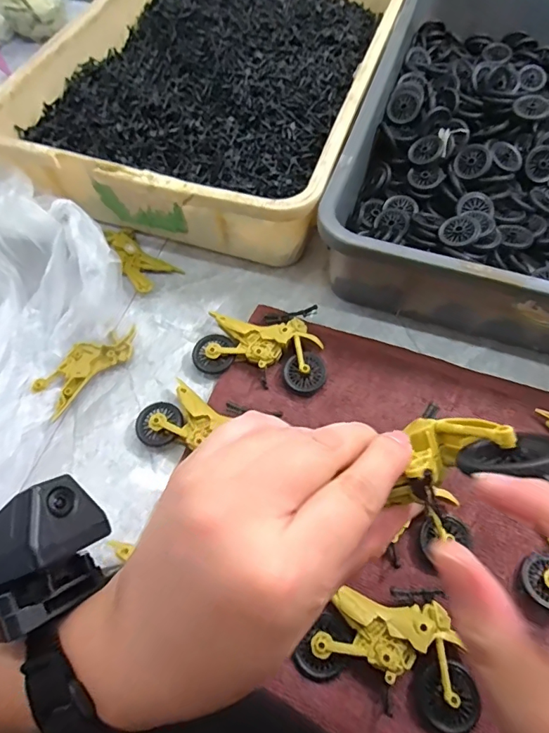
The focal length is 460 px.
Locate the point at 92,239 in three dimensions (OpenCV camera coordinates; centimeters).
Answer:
(-15.9, -11.1, 40.4)

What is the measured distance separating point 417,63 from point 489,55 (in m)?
0.12

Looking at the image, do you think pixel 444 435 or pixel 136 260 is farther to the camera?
pixel 136 260

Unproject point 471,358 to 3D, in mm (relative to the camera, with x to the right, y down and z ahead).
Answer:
(181, -8, 424)

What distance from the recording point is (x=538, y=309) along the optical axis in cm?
37.9

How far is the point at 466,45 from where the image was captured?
0.64 m

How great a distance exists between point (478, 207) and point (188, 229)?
292 millimetres

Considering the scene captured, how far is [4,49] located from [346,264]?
64.7 cm

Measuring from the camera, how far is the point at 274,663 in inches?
5.86

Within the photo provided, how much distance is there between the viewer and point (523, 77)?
59.6 centimetres

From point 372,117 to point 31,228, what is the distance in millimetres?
344

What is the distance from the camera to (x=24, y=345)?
0.42 metres

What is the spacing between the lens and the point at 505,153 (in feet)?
1.56

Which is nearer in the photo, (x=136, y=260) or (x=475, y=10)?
(x=136, y=260)

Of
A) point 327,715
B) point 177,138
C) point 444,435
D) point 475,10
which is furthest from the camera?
point 475,10

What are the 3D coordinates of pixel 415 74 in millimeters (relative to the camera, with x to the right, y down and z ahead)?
(174, -360, 556)

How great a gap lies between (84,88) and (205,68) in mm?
142

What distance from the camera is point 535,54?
0.62 metres

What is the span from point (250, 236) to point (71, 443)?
0.24 m

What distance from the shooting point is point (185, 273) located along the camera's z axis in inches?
18.80

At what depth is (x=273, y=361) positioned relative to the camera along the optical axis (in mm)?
411

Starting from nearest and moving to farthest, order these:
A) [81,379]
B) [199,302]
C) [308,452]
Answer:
[308,452] < [81,379] < [199,302]

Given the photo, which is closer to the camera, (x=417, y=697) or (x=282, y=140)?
(x=417, y=697)
